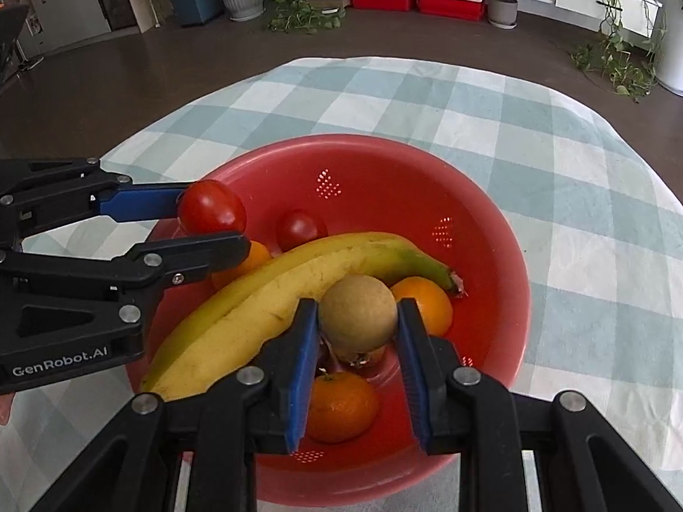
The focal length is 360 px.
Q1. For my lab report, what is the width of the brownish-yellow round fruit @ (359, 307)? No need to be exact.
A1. 1 in

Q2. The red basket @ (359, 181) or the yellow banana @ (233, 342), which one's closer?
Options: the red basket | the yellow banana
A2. the yellow banana

